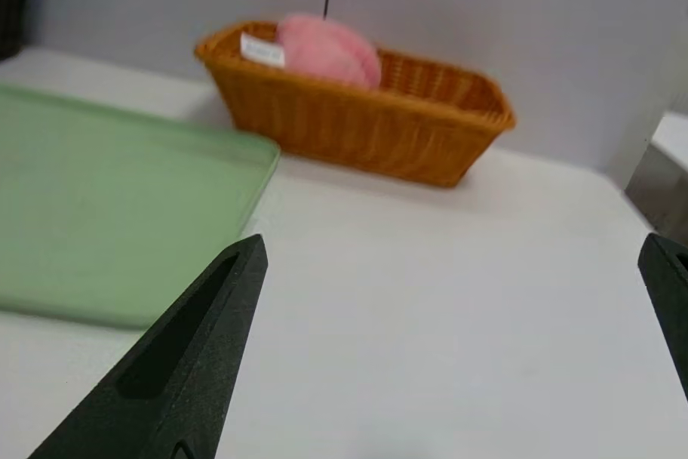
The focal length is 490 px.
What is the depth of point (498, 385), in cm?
28.5
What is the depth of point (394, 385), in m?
0.27
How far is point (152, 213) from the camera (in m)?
0.34
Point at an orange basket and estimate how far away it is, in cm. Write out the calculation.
Pixel: (367, 132)
Edge pixels: (208, 72), (496, 138)
Span in the image = √((496 − 208)² + (138 − 72)²) = 295 px
Actual span ≈ 25.5 cm
Distance = focal length × actual span / span in the image = 490 × 25.5 / 295 = 42.4 cm
